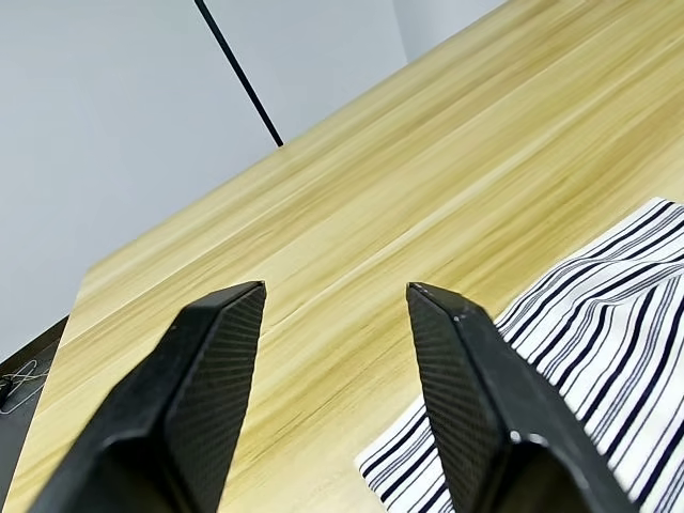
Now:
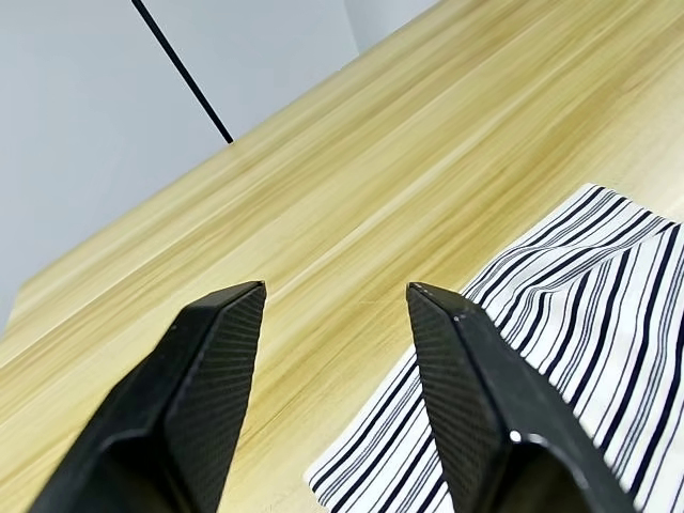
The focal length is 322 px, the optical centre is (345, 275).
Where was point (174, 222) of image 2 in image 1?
[229, 219]
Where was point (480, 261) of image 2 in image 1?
[536, 270]
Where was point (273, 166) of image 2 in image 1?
[323, 169]
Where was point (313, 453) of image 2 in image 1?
[362, 443]
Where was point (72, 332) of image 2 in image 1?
[135, 314]
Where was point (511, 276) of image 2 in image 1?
[570, 287]
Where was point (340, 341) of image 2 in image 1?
[389, 339]
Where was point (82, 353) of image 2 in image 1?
[145, 333]
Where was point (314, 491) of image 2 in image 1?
[364, 476]
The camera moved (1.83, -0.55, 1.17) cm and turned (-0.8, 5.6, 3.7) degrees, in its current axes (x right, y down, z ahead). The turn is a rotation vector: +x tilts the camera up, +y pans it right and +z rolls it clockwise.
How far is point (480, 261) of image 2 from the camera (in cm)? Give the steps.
In image 1: (536, 270)
Lens distortion: small
Without the rotation = (536, 270) rotated by (0.8, -5.6, -3.7) degrees = (495, 255)
Shift in x = 495 - 480 = 15 px
Pixels from centre = 495 - 345 = 150 px
Depth = (focal length * move right - pixels from centre * move ahead) / shift = (322 * 1.83 - 150 * 1.17) / 15 = (589.26 - 175.5) / 15 = 413.76 / 15 = 27.6 cm
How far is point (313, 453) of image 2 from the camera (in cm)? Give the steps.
In image 1: (362, 443)
Lens distortion: small
Without the rotation = (362, 443) rotated by (0.8, -5.6, -3.7) degrees = (341, 437)
Shift in x = 341 - 313 = 28 px
Pixels from centre = 341 - 345 = -4 px
Depth = (focal length * move right - pixels from centre * move ahead) / shift = (322 * 1.83 - (-4) * 1.17) / 28 = (589.26 - (-4.68)) / 28 = 593.94 / 28 = 21.2 cm
